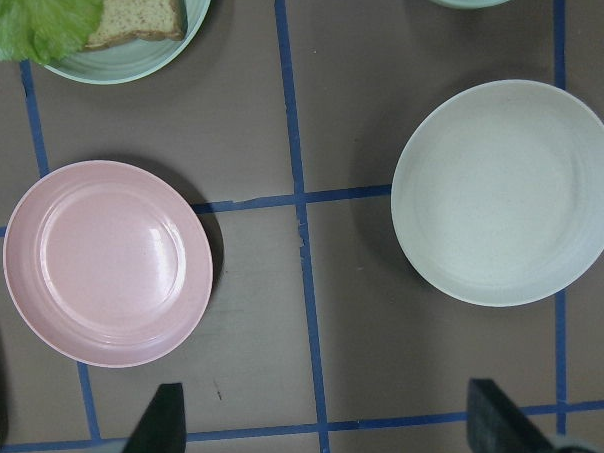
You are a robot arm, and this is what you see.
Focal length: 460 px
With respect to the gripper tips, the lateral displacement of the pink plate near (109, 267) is 19.0 centimetres left.
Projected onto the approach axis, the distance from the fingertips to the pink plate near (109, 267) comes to 30.3 centimetres.
